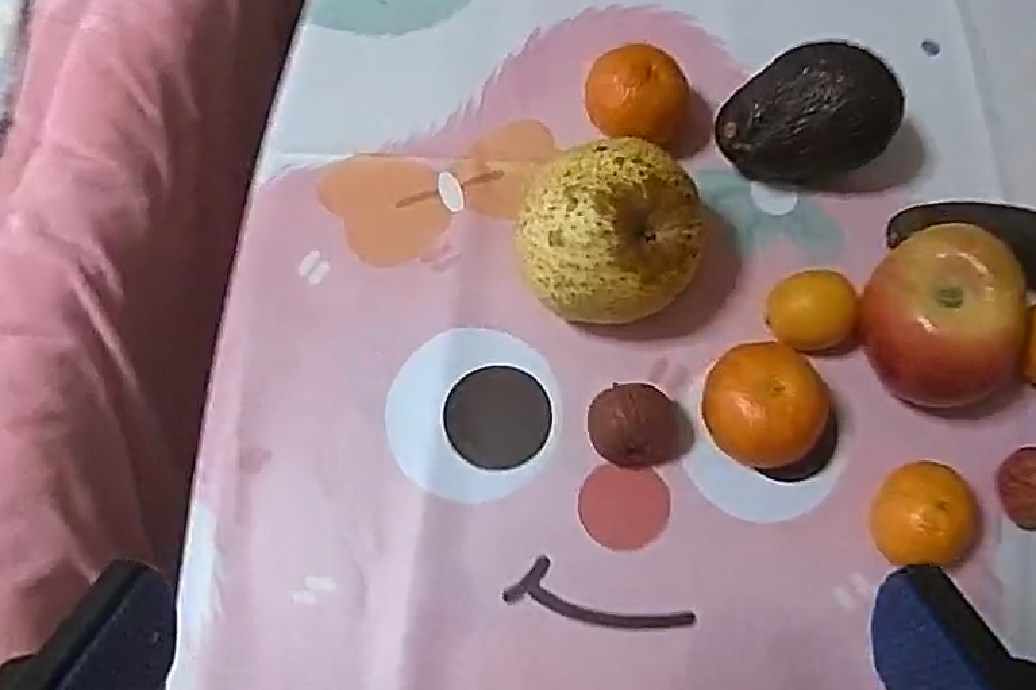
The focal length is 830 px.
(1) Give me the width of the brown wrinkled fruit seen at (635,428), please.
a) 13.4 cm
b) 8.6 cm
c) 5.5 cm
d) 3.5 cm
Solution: d) 3.5 cm
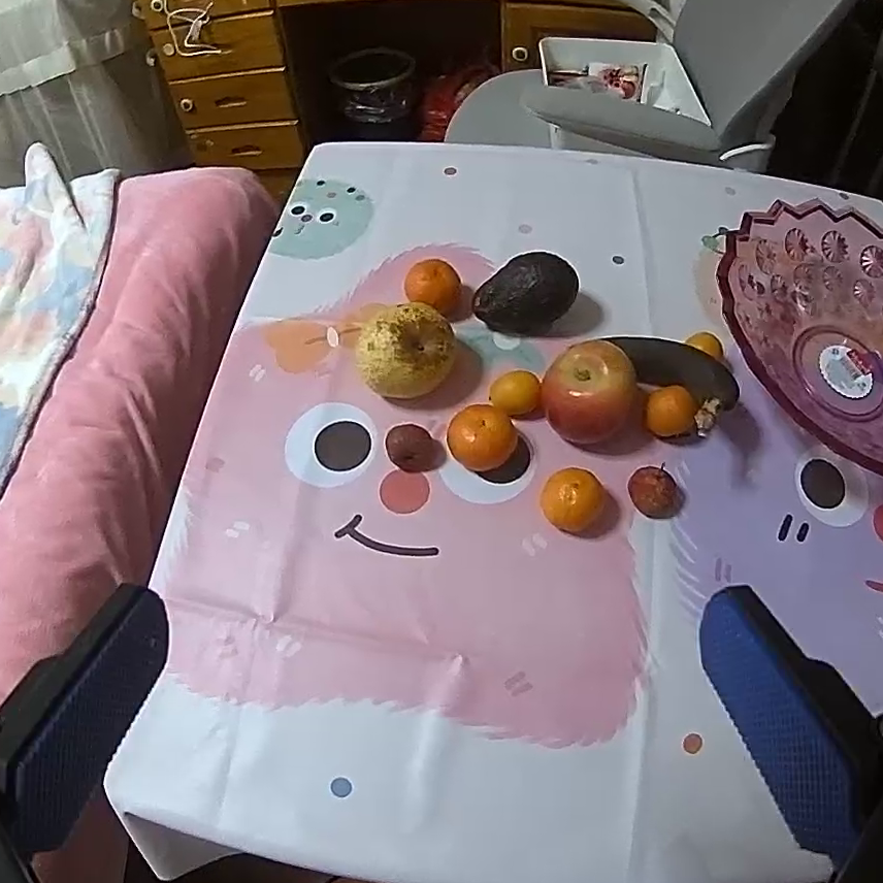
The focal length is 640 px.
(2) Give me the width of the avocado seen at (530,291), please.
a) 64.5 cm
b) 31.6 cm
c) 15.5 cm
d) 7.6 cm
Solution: d) 7.6 cm
